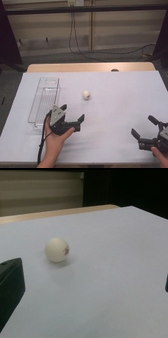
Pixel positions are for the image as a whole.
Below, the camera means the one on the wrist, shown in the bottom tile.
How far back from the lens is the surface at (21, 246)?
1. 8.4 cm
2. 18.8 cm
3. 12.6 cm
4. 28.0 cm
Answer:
4. 28.0 cm
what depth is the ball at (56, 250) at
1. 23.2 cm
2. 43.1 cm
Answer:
1. 23.2 cm
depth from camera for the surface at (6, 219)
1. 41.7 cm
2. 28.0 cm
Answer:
1. 41.7 cm
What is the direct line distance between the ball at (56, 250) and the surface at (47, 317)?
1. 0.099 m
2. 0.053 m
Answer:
1. 0.099 m
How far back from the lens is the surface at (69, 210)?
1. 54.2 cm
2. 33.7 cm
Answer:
1. 54.2 cm
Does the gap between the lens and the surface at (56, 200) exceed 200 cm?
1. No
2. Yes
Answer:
1. No
